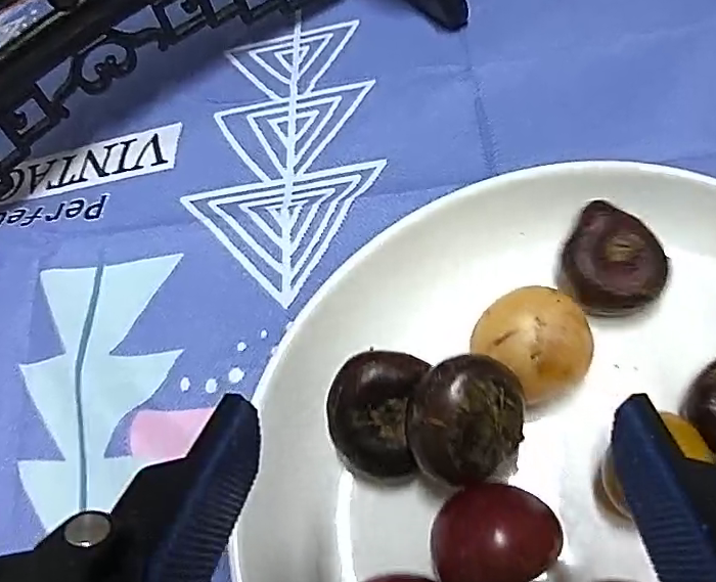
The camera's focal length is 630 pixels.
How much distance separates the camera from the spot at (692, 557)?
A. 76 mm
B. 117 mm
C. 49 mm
A.
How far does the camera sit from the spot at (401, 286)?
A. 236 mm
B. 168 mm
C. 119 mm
A.
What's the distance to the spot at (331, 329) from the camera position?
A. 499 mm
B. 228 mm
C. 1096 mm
B.
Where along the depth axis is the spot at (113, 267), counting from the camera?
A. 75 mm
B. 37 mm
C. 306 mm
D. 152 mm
C.
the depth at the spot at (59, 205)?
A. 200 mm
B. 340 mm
B.
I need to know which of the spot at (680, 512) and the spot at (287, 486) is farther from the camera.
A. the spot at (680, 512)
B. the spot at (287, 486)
B.
